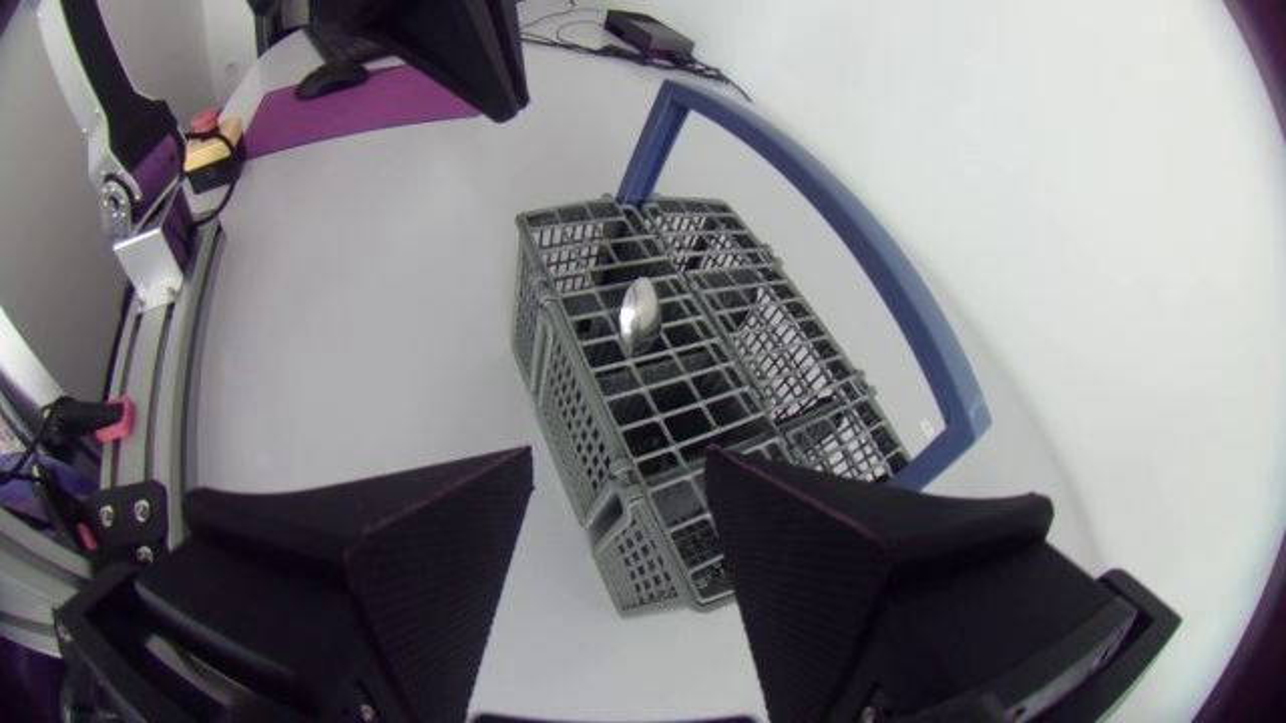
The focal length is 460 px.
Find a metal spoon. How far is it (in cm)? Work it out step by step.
Pixel: (639, 308)
Edge pixels: (639, 278), (639, 352)
Span in the image = 352 − 278 = 74 px
Real span ≈ 3.3 cm
Distance = focal length × real span ÷ span in the image = 460 × 3.3 ÷ 74 = 20.5 cm
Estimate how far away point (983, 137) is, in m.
0.45
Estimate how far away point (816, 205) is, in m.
0.14
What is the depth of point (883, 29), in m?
0.53
